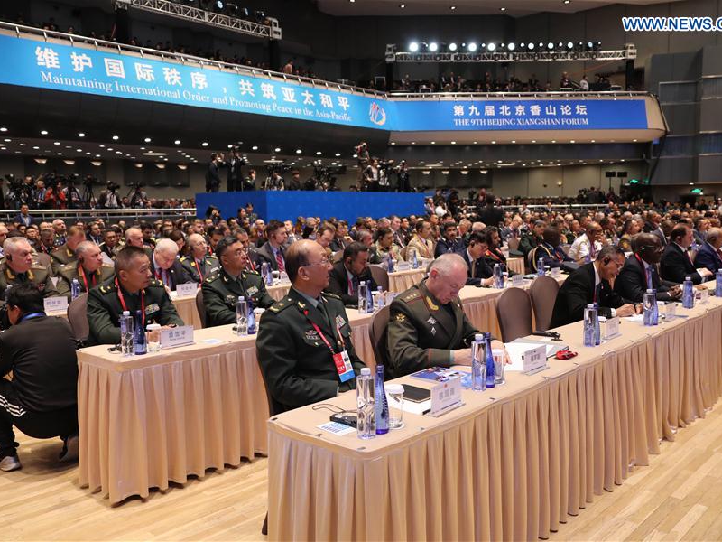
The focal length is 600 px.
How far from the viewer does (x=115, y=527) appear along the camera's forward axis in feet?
10.0

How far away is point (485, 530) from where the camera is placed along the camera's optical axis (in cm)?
239

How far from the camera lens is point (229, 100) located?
17.7 m

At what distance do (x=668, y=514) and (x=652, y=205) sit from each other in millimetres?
25344

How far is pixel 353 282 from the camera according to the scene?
5547mm

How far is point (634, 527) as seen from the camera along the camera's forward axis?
3014mm

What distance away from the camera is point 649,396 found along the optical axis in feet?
12.2

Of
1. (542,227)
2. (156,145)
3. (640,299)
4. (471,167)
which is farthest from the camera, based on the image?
(471,167)

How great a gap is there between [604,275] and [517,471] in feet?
7.37

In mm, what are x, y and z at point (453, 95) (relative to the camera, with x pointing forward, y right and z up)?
(24095, 3699, 7021)

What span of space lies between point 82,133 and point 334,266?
12.5m

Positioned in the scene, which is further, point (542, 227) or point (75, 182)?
point (75, 182)

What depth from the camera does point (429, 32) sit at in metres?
30.5

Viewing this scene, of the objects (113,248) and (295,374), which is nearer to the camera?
(295,374)

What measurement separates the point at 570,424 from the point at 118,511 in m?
2.41

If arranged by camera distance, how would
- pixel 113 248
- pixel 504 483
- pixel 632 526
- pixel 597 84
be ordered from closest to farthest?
pixel 504 483
pixel 632 526
pixel 113 248
pixel 597 84

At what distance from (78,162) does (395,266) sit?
61.3 ft

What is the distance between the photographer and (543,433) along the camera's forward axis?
2.72 m

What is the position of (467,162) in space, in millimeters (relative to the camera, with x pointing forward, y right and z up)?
(27882, 4949, 5032)

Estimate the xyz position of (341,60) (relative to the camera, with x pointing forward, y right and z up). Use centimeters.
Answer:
(3056, -99, 1070)

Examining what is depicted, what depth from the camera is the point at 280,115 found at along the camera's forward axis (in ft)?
62.6

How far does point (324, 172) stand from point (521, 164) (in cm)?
1527
